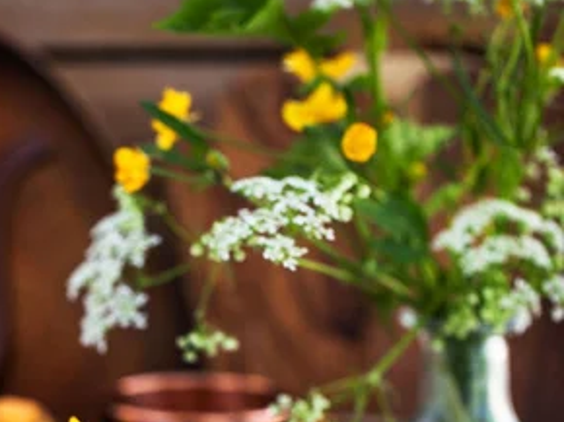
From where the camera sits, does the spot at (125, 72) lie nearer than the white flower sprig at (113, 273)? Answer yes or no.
no

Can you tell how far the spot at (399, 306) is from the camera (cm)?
105.0 centimetres

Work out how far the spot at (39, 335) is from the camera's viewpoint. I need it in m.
1.497 metres

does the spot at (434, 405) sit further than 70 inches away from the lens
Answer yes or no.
no

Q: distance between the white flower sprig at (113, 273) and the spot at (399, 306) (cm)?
15.5 centimetres

